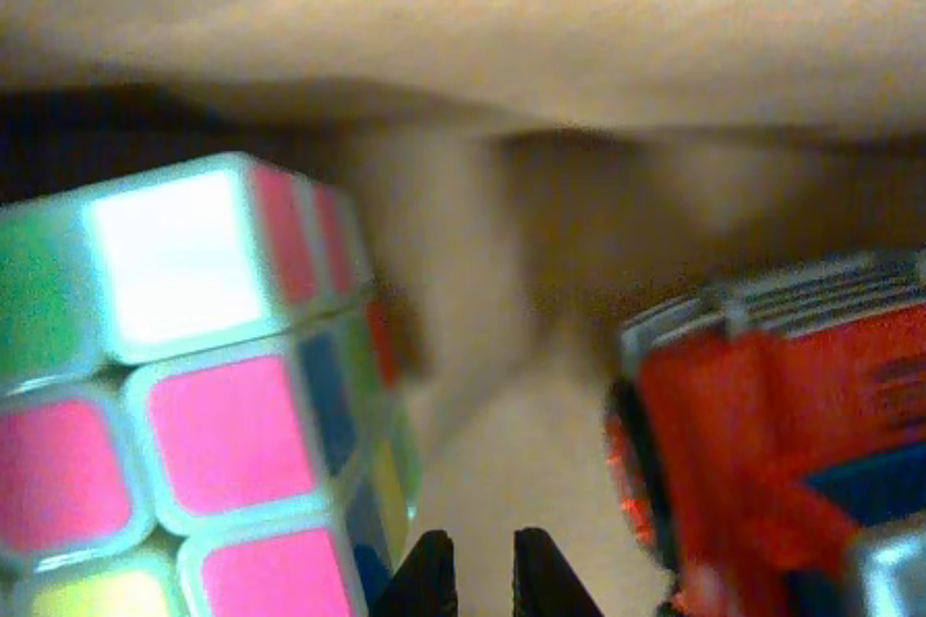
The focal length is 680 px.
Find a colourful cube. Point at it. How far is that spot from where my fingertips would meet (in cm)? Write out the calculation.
Where the fingertips would meet: pixel (484, 563), depth ≈ 9.5 cm
Colourful cube: pixel (270, 582), depth ≈ 7.7 cm
Forward = object depth - fingertip depth = 7.7 - 9.5 = -1.8 cm
Right of the fingertips ≈ -2.5 cm
Down from the fingertips ≈ -0.4 cm
Straight-line distance = √(forward² + right² + down²) = √((-1.8)² + (-2.5)² + (-0.4)²) = 3.1 cm
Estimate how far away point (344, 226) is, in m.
0.113
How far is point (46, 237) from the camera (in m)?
0.073
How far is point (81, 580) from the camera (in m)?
0.078
